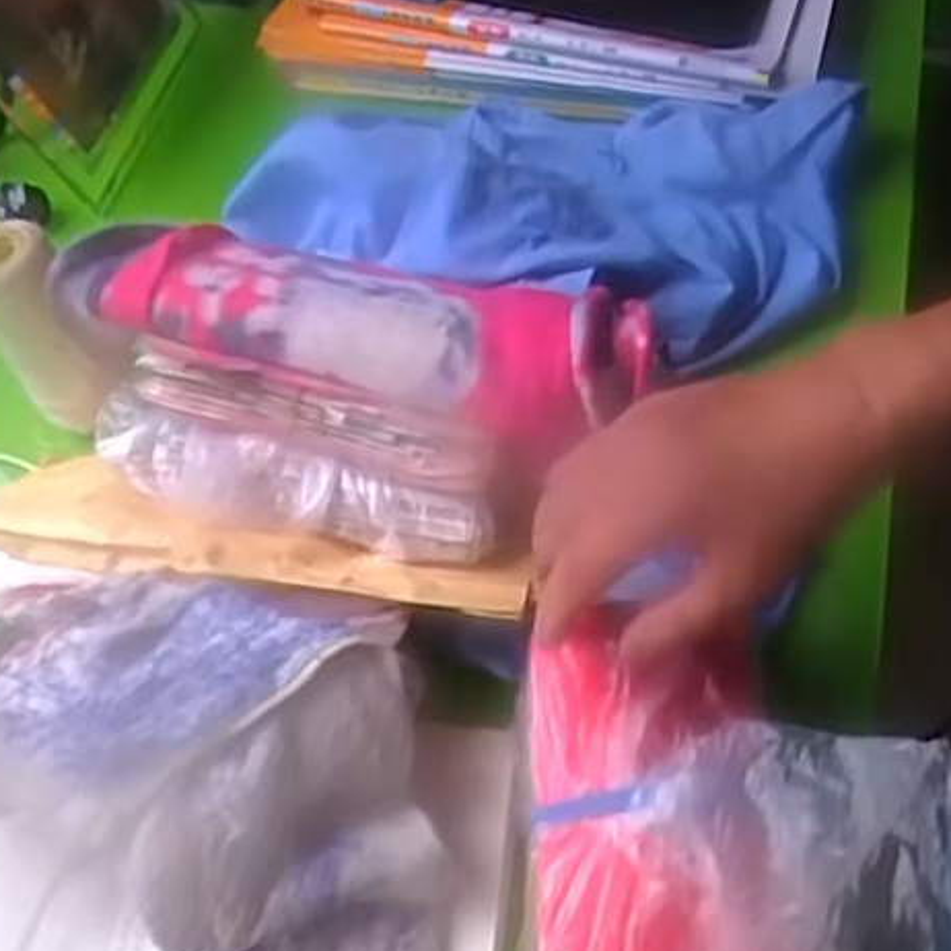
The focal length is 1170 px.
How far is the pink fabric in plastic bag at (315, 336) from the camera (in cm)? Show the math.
Opposite edges: (50, 283), (648, 389)
Physical span ≈ 27.5 cm
Span in the image = √((648 − 50)² + (389 − 283)²) = 607 px
Distance = focal length × physical span ÷ span in the image = 1170 × 27.5 ÷ 607 = 53.0 cm
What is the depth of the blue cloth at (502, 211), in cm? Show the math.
Opposite edges: (220, 219), (847, 183)
Physical span ≈ 35.0 cm
Span in the image = √((847 − 220)² + (219 − 183)²) = 628 px
Distance = focal length × physical span ÷ span in the image = 1170 × 35.0 ÷ 628 = 65.2 cm
